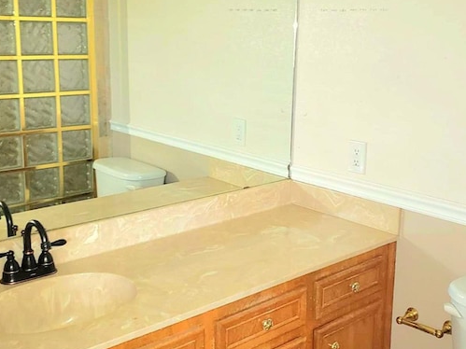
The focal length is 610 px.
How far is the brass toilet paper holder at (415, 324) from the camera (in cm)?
214.3
